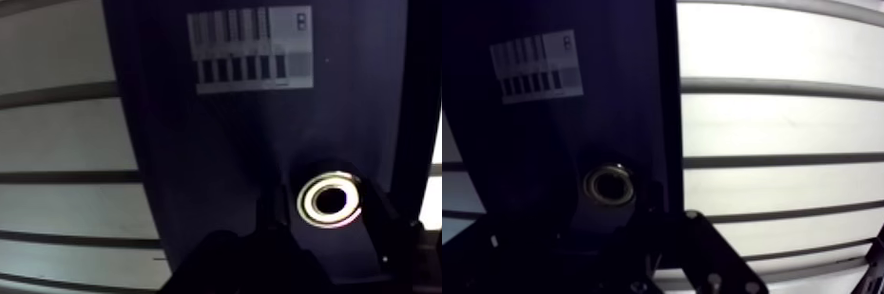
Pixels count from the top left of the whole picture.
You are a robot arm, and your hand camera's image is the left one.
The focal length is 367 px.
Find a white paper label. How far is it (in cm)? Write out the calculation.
Position in the image: (251, 49)
Edges: (190, 53), (312, 46)
Span in the image = sqrt((312 - 190)^2 + (53 - 46)^2) = 122 px
Real span: about 5.1 cm
Depth = focal length * real span / span in the image = 367 * 5.1 / 122 = 15.3 cm
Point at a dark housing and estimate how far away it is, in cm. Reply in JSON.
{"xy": [204, 151], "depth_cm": 16.9}
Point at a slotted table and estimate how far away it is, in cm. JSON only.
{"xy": [43, 122], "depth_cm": 16.8}
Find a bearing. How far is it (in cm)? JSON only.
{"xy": [329, 199], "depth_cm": 17.9}
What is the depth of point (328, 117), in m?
0.16
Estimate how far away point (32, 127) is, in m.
0.17
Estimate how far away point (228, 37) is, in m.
0.14
